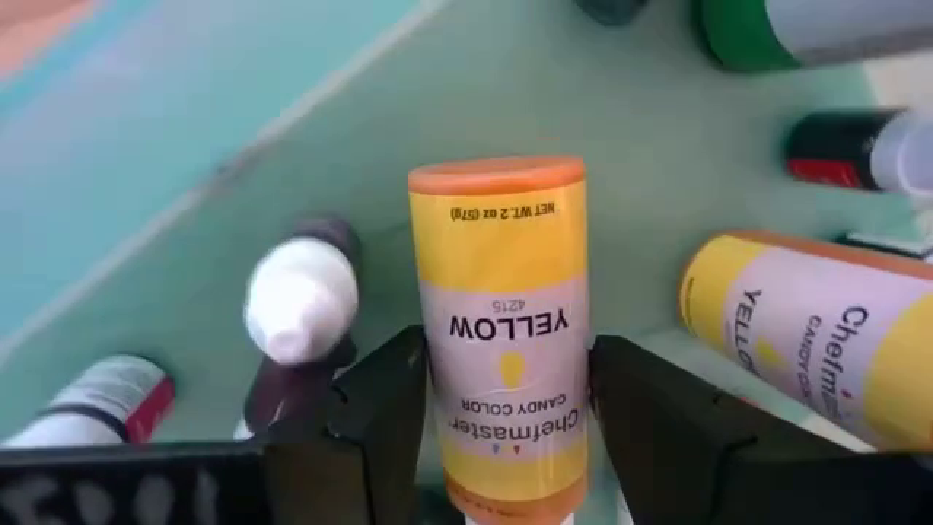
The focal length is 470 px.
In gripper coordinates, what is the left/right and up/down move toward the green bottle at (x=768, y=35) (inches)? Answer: Right: 2 inches and up: 3 inches
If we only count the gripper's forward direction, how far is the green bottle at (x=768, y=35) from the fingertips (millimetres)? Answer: 9 millimetres
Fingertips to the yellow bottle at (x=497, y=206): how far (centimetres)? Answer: 4 centimetres
